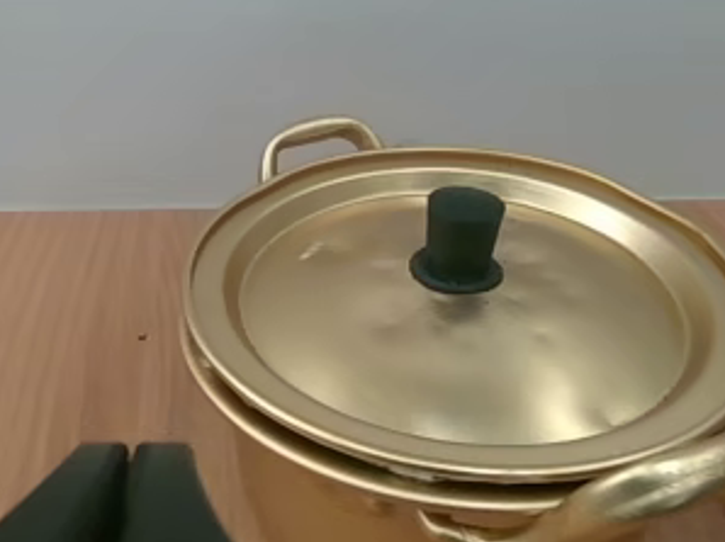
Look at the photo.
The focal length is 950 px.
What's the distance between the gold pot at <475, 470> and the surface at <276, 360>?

0.068 meters

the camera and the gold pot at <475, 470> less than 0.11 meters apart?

No

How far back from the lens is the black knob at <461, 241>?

0.279 meters

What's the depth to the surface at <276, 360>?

0.270 meters

